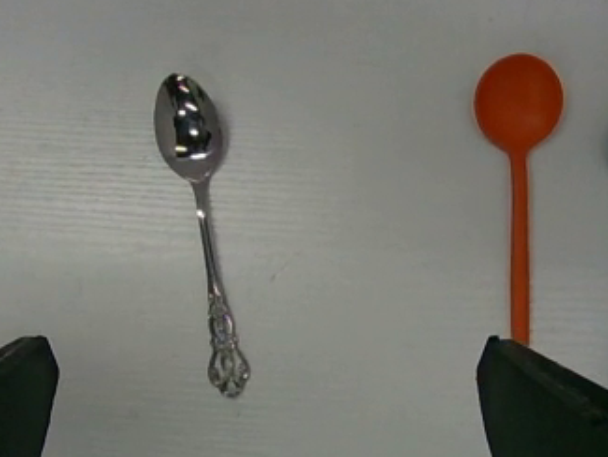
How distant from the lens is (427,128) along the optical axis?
0.372 metres

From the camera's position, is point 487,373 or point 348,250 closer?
point 487,373

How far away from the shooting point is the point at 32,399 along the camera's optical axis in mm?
134

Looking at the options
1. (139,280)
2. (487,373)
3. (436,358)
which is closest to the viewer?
(487,373)

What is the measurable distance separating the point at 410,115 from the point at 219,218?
109 millimetres

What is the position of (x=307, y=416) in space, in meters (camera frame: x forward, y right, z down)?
(0.352, 0.002, 0.090)

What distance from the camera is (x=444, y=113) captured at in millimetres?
373

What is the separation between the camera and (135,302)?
0.372 m

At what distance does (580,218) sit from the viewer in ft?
1.169

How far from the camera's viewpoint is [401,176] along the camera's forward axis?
0.369 meters

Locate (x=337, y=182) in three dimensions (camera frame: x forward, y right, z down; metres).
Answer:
(0.372, 0.016, -0.023)

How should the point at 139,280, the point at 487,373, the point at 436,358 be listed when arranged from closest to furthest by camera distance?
the point at 487,373 → the point at 436,358 → the point at 139,280

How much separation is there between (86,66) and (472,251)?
22.7cm

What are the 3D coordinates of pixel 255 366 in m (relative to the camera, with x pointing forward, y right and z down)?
(0.359, -0.024, 0.067)

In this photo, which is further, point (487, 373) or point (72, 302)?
point (72, 302)

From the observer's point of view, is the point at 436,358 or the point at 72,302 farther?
the point at 72,302

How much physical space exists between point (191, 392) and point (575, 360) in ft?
0.597

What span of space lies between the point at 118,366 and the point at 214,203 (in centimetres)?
9.6

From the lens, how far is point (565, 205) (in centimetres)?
35.8

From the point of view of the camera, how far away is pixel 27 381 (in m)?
0.130

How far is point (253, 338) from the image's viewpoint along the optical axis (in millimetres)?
362

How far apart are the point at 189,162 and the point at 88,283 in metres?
0.082

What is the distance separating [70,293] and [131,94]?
0.111 meters
